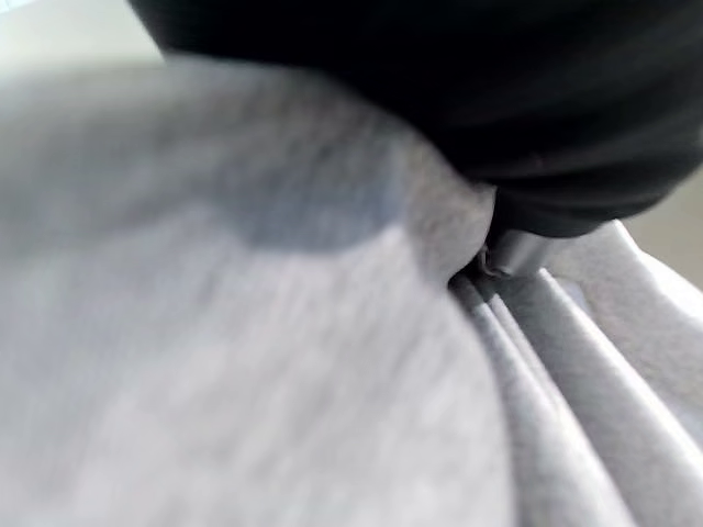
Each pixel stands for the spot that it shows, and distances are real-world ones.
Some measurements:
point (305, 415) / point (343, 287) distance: 20 mm
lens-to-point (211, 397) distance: 45 mm
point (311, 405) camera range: 50 mm
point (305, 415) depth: 49 mm
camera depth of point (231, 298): 48 mm
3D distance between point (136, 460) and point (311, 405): 22 mm
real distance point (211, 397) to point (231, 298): 13 mm
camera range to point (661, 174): 51 mm
